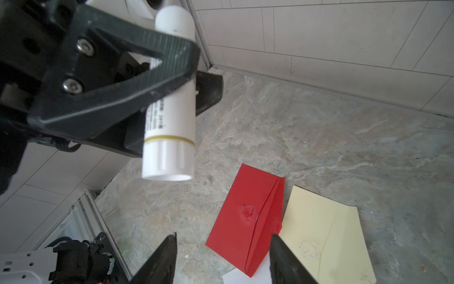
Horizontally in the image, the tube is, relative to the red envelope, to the left.
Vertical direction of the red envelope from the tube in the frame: down
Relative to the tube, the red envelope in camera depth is farther.
